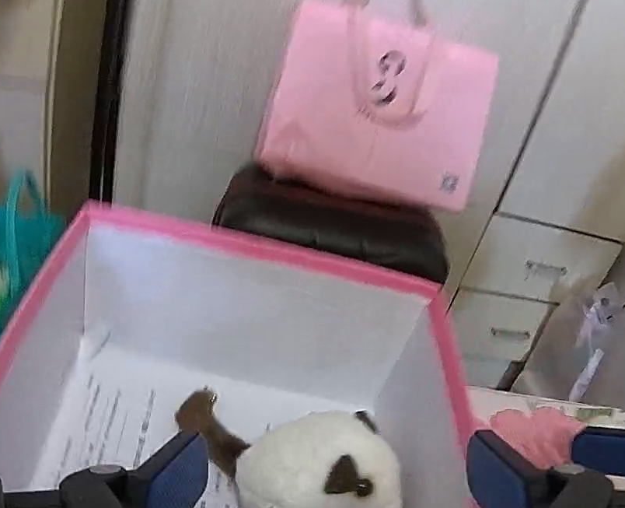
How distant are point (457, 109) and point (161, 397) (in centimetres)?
65.6

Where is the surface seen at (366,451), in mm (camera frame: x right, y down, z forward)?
(25, 90, 254)

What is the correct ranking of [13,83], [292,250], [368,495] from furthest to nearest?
[13,83], [292,250], [368,495]

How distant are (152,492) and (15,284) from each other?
0.802 meters

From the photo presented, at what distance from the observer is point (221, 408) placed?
342 millimetres

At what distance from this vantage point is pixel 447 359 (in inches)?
11.29

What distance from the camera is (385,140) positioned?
0.830m

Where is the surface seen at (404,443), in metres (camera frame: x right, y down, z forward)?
(0.051, 0.104, 0.305)

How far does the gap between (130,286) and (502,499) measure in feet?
0.860

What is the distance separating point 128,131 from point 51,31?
0.255 m

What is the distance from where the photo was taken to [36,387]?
10.06 inches

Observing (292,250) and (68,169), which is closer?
(292,250)

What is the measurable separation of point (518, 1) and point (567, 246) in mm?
535

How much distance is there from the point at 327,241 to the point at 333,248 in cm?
1.3

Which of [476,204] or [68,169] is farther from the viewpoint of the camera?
[68,169]

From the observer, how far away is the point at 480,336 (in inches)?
50.12

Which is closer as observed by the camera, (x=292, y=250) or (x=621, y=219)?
(x=292, y=250)

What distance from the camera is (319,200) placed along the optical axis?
2.863ft

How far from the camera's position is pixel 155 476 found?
0.106 meters

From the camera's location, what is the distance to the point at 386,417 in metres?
0.339

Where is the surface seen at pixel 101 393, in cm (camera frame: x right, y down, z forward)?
(-12.7, 8.2, 32.6)

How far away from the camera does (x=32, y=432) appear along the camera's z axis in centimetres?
25.4

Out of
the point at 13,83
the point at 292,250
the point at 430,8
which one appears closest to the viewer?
the point at 292,250
